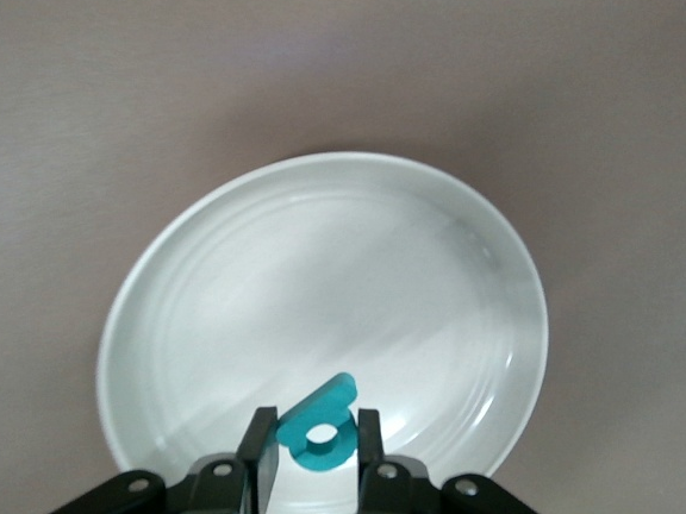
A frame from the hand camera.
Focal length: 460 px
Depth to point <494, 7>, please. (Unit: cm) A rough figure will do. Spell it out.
twenty centimetres
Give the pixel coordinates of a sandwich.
no sandwich in view
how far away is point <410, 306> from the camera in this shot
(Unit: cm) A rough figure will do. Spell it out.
twenty-two centimetres
